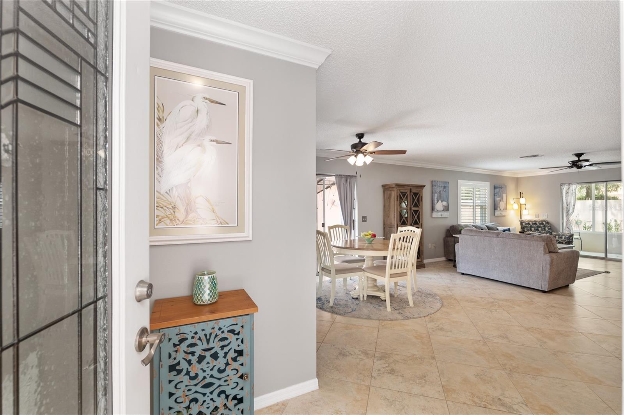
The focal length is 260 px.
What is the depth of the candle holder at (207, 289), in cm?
143.0
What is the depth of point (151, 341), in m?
0.71
